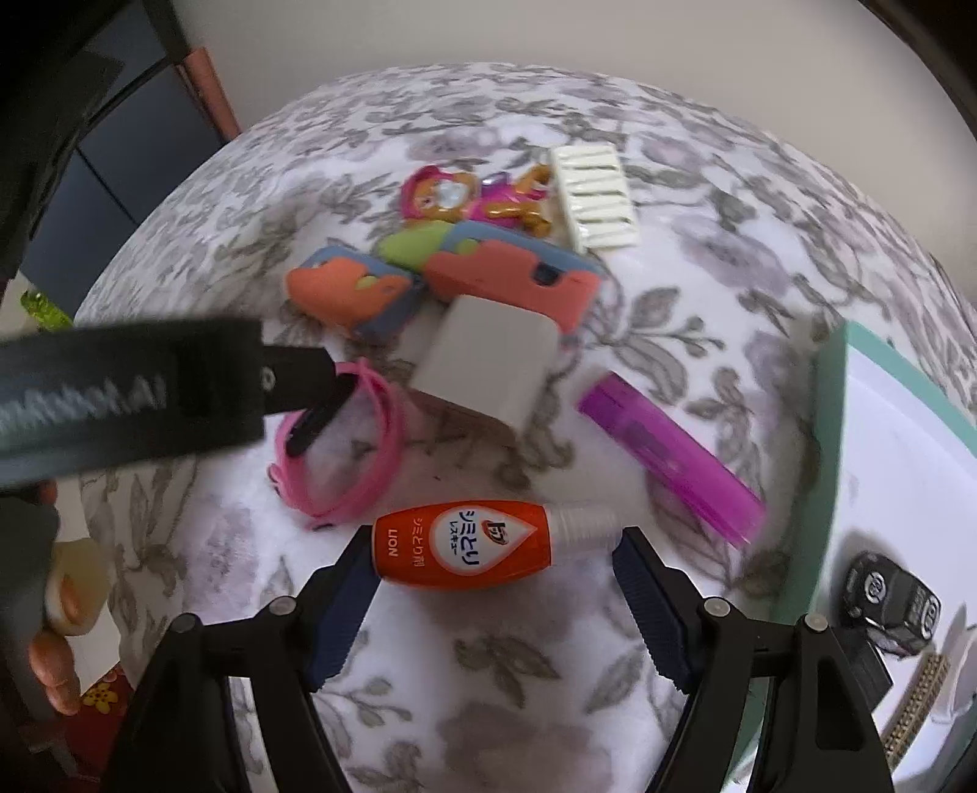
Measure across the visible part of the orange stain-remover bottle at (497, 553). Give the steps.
Physical size: about 2.4 cm
Edge pixels: (495, 500), (499, 583)
Size in pixels = sqrt((499 - 495)^2 + (583 - 500)^2) = 83 px
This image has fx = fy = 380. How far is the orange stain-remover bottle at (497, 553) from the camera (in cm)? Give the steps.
Distance from the camera = focal length * physical size / size in pixels = 380 * 2.4 / 83 = 11.0 cm
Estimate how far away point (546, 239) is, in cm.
17.1
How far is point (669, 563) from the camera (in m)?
0.115
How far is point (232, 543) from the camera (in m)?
0.133
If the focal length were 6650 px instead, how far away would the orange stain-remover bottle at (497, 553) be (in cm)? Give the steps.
Distance from the camera = focal length * physical size / size in pixels = 6650 * 2.4 / 83 = 192.3 cm
